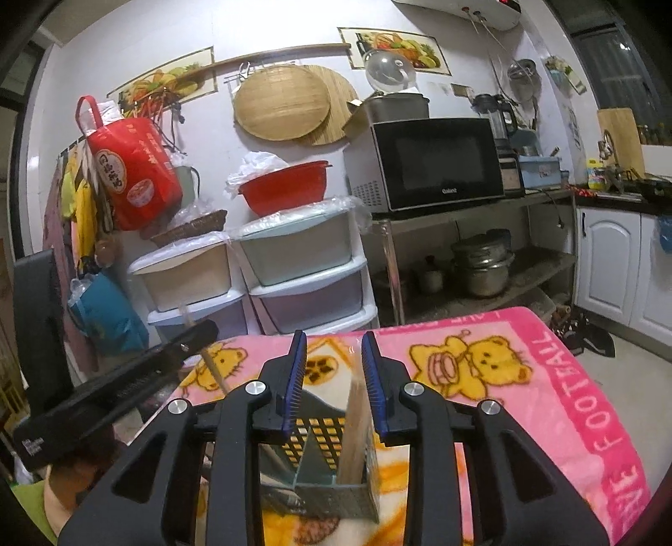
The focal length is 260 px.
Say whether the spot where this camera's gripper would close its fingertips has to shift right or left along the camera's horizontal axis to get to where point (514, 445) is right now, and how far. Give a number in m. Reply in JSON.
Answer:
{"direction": "right", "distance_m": 0.050}

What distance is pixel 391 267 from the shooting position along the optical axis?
27.08 inches

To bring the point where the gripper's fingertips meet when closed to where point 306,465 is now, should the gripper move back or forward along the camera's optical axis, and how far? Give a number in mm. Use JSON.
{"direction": "forward", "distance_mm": 59}

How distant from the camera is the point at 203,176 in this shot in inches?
34.43

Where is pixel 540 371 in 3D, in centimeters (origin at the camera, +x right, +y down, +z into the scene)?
(33.3, 15.3, 29.3)

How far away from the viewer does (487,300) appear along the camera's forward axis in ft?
2.75

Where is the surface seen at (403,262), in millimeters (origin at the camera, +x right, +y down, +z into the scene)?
(304, -57, 1094)

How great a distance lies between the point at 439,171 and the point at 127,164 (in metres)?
0.97

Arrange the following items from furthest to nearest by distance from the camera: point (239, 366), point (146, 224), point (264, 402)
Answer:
point (146, 224), point (239, 366), point (264, 402)

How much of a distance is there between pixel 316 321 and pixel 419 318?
0.36 m

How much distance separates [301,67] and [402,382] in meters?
1.18

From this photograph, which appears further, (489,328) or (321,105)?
(321,105)

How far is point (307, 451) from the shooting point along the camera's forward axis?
0.651ft

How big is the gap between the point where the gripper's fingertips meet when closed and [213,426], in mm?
77

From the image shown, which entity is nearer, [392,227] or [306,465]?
[306,465]

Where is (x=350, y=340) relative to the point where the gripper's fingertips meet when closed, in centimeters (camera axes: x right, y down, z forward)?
(3.8, 10.7, 43.3)

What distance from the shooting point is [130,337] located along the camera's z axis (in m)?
0.81

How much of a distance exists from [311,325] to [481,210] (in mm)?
645

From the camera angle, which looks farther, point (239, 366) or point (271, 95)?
point (271, 95)

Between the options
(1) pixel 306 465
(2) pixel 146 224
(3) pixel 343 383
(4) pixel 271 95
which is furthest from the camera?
(4) pixel 271 95

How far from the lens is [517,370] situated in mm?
317

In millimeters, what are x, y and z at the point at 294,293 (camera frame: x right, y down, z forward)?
(-103, 46, 674)

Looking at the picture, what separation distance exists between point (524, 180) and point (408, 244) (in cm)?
62.5

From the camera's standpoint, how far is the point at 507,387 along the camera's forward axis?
297 mm

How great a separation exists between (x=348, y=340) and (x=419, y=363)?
183 millimetres

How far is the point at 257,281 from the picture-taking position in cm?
71.2

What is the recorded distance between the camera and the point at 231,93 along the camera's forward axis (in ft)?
2.65
